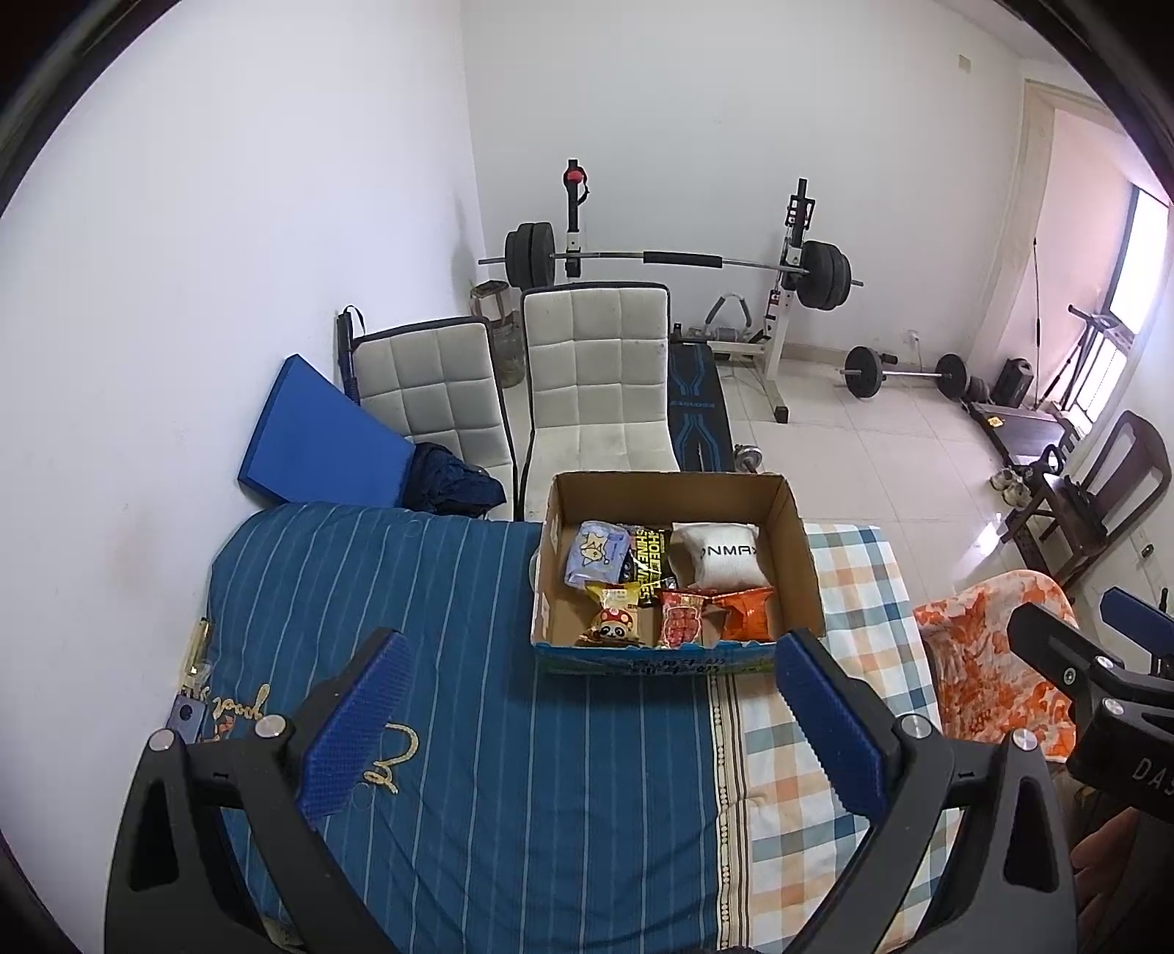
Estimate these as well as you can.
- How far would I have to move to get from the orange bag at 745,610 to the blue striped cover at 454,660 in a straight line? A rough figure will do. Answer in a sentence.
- The actual distance between the orange bag at 745,610 and the blue striped cover at 454,660 is close to 38 cm.
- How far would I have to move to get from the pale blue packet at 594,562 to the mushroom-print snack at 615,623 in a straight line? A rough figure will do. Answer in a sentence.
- The actual distance between the pale blue packet at 594,562 and the mushroom-print snack at 615,623 is close to 9 cm.
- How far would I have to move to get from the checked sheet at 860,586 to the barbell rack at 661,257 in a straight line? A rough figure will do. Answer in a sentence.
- The actual distance between the checked sheet at 860,586 and the barbell rack at 661,257 is close to 154 cm.
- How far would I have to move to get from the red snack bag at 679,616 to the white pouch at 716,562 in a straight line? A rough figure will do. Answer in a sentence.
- The actual distance between the red snack bag at 679,616 and the white pouch at 716,562 is close to 8 cm.
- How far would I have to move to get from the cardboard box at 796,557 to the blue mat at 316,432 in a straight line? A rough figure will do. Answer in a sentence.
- The actual distance between the cardboard box at 796,557 and the blue mat at 316,432 is close to 90 cm.
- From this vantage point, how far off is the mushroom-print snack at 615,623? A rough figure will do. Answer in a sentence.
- Looking through the camera, the mushroom-print snack at 615,623 is about 53 cm away.
